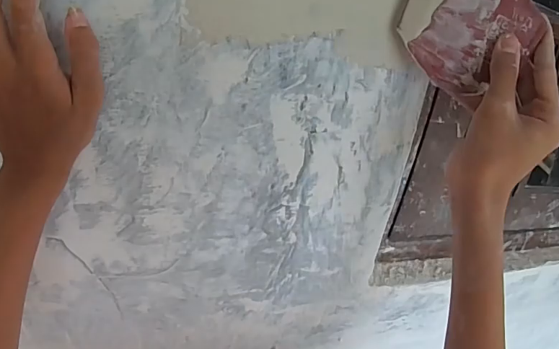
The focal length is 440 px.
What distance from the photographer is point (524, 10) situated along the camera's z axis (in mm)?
267

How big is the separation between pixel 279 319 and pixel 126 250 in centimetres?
19.2

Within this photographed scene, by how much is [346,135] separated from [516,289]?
424 millimetres

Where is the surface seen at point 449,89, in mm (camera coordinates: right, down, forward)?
(129, -66, 313)

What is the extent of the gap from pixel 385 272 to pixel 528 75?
292 mm

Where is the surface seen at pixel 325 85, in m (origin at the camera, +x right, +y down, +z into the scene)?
(0.035, -0.068, 0.332)

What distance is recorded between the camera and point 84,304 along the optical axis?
391mm

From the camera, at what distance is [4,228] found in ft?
0.758

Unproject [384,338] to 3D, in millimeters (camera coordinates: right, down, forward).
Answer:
(145, 214, 552)

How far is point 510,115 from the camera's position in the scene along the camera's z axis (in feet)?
0.863

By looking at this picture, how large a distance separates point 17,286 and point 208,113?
0.589 feet

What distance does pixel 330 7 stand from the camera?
0.299m

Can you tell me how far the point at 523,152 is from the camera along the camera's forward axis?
26.6 centimetres

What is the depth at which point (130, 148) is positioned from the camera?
1.036 ft

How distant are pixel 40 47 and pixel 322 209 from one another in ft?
0.885

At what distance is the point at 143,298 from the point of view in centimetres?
40.6

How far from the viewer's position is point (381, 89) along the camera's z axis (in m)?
0.346
